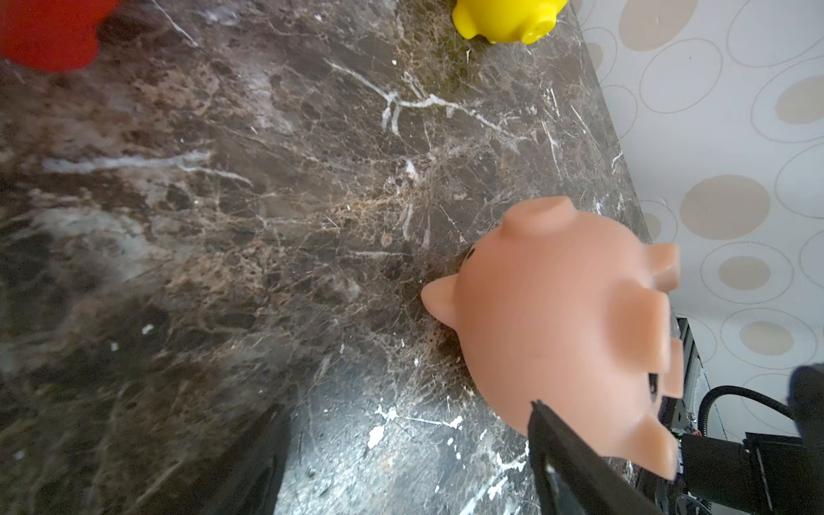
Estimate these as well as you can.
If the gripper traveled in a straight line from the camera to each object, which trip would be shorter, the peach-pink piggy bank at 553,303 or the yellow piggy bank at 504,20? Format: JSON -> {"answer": "the peach-pink piggy bank"}
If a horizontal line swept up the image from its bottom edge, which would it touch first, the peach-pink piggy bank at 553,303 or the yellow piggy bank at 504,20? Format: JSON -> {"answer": "the peach-pink piggy bank"}
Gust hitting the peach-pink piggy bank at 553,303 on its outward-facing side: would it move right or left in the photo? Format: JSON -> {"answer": "left"}
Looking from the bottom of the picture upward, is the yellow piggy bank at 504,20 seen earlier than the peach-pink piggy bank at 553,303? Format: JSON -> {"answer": "no"}
